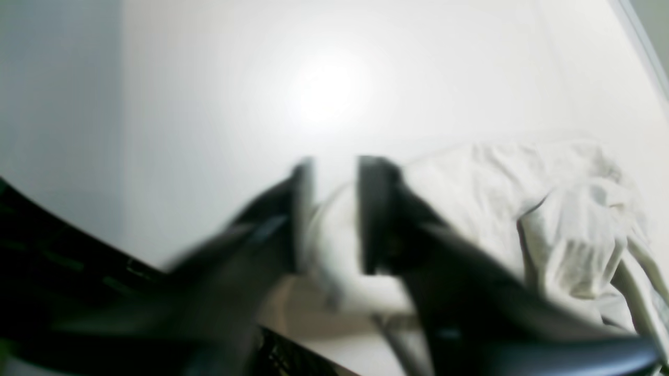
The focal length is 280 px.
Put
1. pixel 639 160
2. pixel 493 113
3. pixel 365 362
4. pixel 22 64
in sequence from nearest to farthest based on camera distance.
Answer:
pixel 22 64 < pixel 365 362 < pixel 493 113 < pixel 639 160

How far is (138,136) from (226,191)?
60 mm

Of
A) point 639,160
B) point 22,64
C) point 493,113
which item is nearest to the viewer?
point 22,64

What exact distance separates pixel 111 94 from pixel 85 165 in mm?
44

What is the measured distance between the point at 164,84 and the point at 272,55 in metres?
0.08

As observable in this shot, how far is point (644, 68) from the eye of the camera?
0.46 meters

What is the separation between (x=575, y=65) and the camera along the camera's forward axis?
0.37 meters

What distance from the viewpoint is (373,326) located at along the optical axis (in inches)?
8.38

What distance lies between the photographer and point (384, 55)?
0.25m

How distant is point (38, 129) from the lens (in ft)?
0.50

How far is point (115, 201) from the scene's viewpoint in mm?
165

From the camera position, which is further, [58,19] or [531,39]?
[531,39]

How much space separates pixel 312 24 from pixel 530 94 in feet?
0.87

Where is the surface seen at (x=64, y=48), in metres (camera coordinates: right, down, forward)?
(-0.157, -0.082, 0.159)

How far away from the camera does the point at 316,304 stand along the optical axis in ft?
0.67

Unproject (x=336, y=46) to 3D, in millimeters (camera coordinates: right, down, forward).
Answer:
(-2, -117, 230)

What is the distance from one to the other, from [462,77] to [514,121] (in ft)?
0.27

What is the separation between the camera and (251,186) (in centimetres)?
19.7

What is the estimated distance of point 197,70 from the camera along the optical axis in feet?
0.61

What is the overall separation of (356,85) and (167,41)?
0.14 metres

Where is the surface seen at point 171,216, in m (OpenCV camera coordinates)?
(-0.105, 0.016, 0.176)

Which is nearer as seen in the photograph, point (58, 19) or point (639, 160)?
point (58, 19)

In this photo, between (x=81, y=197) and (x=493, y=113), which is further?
(x=493, y=113)
